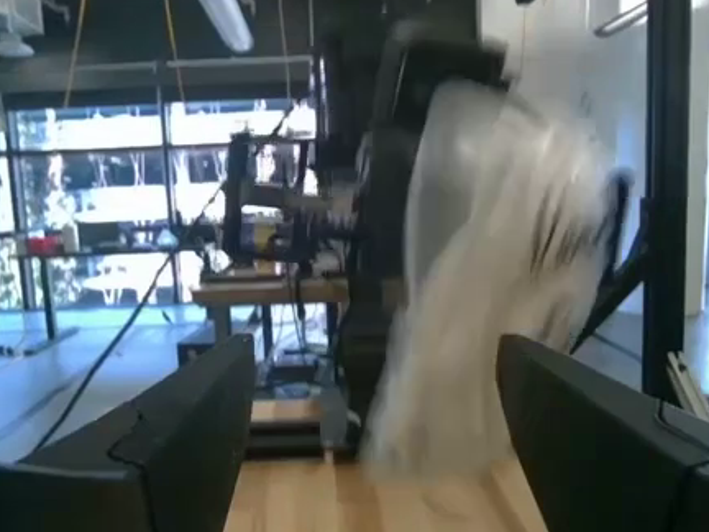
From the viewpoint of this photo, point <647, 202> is 633 mm away.
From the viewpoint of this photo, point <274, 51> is 4220 mm away.
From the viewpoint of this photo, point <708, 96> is 3771 mm away.
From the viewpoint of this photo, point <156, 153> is 4277 mm away.
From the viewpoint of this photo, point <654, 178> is 625 mm away.
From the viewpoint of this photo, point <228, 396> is 84 mm away.
